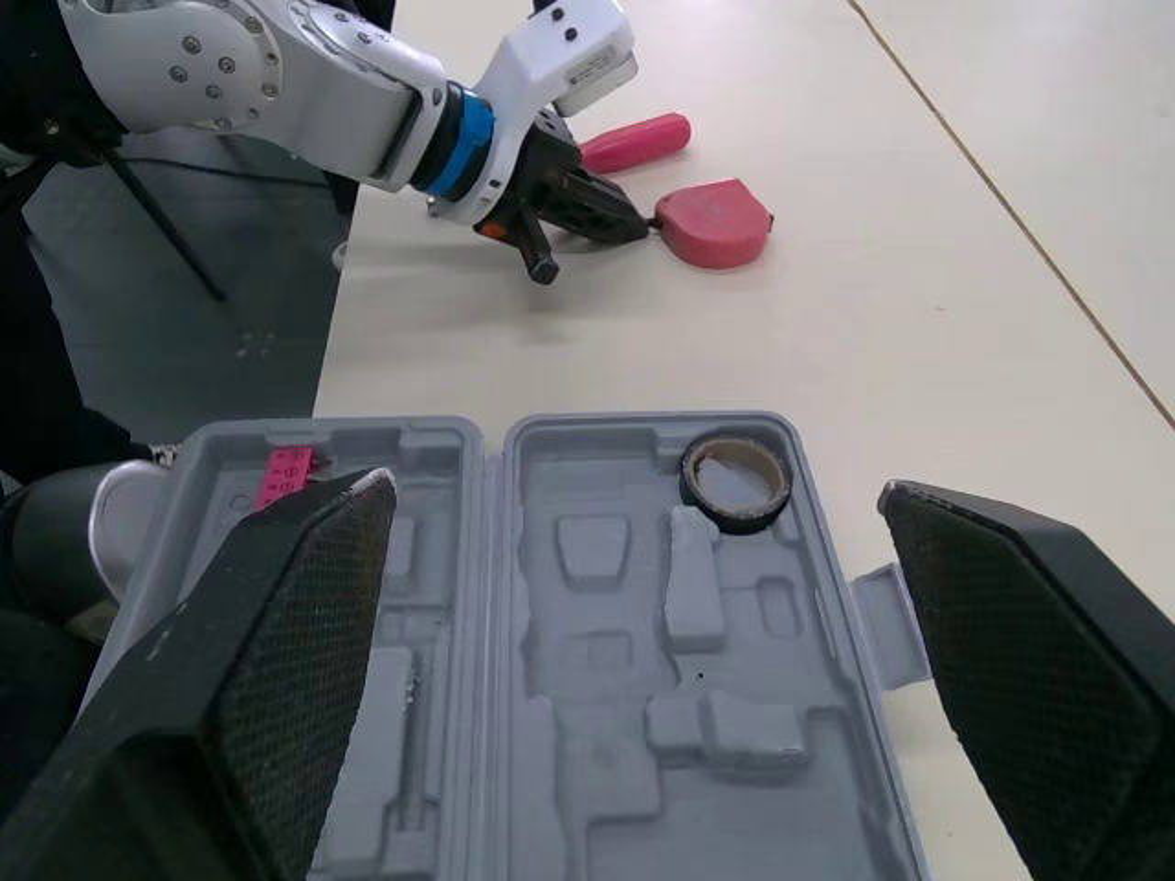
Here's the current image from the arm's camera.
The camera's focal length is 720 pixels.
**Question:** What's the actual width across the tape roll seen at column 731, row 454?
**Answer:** 1.7 inches

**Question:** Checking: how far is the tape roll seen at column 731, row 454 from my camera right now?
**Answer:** 11.7 inches

